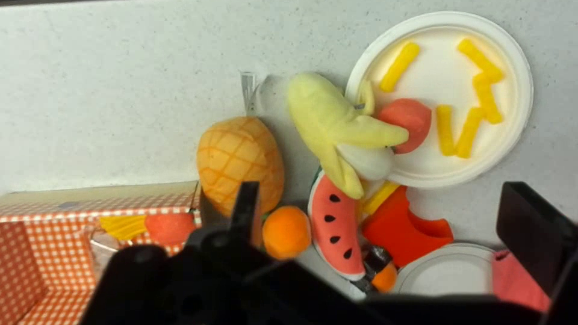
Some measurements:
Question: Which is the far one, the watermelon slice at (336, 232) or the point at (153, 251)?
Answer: The watermelon slice at (336, 232)

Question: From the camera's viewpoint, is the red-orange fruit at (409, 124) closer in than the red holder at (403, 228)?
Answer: Yes

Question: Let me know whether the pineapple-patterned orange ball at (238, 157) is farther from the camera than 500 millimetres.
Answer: No

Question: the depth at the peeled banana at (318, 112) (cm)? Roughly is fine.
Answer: Approximately 39 centimetres

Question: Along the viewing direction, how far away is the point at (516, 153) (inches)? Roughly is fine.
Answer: Approximately 18 inches

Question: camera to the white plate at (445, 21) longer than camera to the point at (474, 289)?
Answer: No

